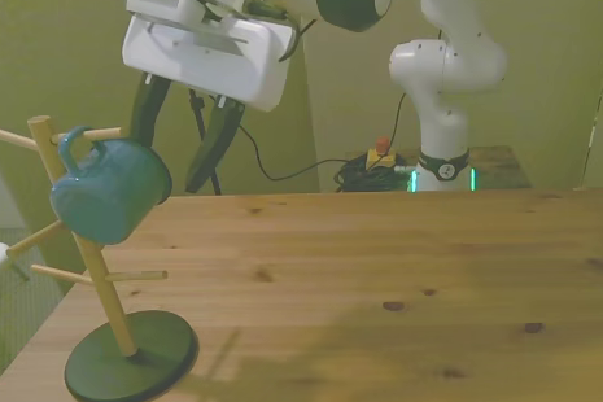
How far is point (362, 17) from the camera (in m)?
0.548
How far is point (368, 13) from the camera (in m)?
0.546
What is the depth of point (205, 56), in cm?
49.1
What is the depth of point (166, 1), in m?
0.505
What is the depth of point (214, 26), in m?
0.490
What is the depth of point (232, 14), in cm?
48.2
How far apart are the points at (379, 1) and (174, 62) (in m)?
0.221
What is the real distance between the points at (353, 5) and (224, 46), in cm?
14.3
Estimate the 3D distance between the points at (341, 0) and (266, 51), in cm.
12.0
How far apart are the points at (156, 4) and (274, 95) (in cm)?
16.7
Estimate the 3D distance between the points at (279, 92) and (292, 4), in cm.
14.9
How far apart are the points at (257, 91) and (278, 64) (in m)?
0.034
